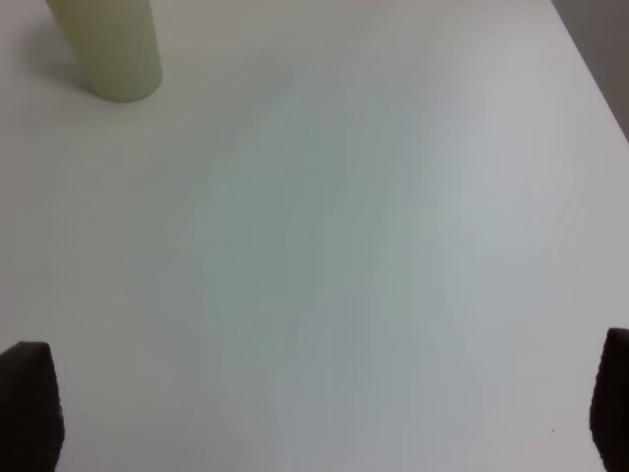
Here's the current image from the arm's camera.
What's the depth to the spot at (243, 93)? 50.9 cm
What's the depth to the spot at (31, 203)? 43.5 cm
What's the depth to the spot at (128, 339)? 37.7 cm
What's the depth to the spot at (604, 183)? 46.3 cm
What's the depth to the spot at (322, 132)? 48.6 cm
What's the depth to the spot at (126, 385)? 36.0 cm
